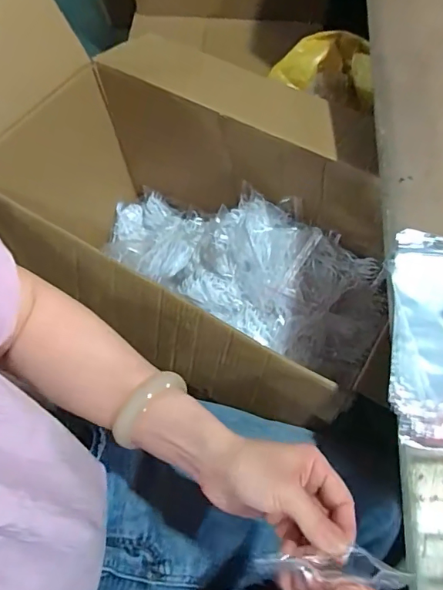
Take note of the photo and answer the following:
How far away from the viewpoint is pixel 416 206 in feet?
1.640

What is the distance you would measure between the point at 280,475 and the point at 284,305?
0.445m

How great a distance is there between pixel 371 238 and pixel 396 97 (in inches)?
8.73

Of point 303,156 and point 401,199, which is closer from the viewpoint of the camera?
point 401,199

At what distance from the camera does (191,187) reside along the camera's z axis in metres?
0.966

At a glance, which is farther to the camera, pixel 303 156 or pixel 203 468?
pixel 303 156

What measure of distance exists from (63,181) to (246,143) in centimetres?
45.8

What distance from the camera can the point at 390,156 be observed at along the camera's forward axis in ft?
1.755

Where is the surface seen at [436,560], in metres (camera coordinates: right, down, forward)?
(0.166, 0.205, 0.327)

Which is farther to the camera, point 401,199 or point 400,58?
point 400,58

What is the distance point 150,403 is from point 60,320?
0.095 metres

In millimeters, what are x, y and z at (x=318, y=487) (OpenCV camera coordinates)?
(73, 145, 330)

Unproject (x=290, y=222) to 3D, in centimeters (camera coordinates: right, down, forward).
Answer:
(12.0, -12.1, 79.4)

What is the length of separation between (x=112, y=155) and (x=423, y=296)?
0.759 metres

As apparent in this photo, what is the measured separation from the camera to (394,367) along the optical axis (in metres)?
0.406

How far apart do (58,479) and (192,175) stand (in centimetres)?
70.5

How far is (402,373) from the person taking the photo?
398 millimetres

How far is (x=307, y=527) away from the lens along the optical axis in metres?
0.302

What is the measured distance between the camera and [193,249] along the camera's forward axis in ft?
2.769

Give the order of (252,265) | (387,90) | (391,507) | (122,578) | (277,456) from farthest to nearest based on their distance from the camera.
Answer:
1. (252,265)
2. (387,90)
3. (391,507)
4. (122,578)
5. (277,456)

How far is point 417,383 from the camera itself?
1.275 ft

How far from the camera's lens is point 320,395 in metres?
0.521

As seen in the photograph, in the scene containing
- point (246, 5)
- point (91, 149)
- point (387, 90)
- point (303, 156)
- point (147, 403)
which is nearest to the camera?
point (147, 403)
